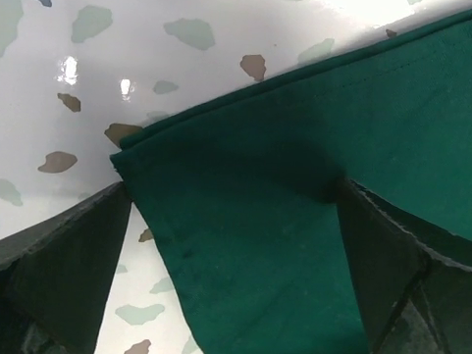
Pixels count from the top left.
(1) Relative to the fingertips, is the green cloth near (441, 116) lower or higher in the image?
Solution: higher
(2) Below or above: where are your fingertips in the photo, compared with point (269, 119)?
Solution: below
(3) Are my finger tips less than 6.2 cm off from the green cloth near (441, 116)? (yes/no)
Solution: no
